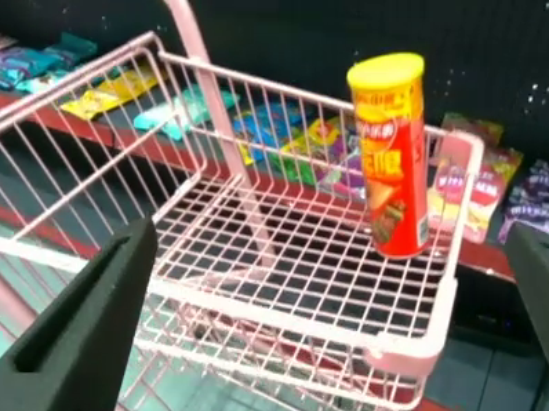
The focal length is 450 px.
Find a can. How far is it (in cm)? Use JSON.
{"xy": [385, 77], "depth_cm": 39.5}
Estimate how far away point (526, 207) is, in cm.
70.9
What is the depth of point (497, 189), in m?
0.715
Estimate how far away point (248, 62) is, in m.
1.011
